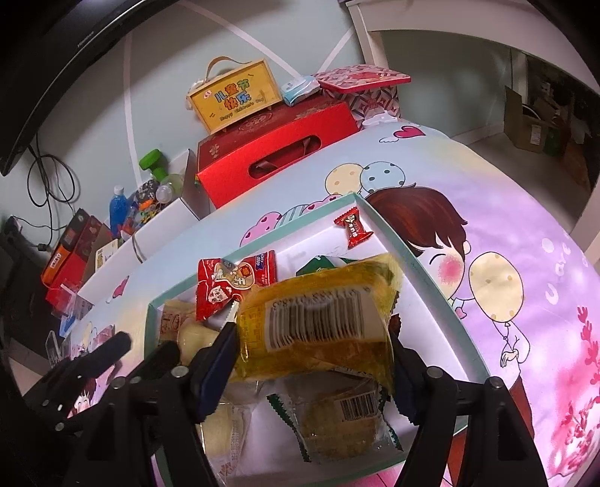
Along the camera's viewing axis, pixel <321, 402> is 12.7 cm out.
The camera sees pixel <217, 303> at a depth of 20.3 cm.
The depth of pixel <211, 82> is 37.0 cm.
